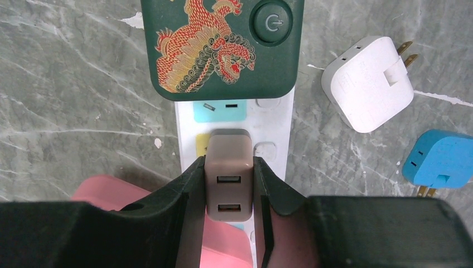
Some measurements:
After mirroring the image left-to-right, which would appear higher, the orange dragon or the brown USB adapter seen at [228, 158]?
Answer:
The orange dragon
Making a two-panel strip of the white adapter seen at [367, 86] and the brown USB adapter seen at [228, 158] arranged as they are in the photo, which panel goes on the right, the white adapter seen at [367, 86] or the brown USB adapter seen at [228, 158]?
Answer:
The white adapter
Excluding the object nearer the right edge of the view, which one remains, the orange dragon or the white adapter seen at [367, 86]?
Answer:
The orange dragon
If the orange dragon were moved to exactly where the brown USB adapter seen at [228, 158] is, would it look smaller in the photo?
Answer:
Yes
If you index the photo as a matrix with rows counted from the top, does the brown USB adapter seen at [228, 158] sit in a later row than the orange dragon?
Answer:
Yes
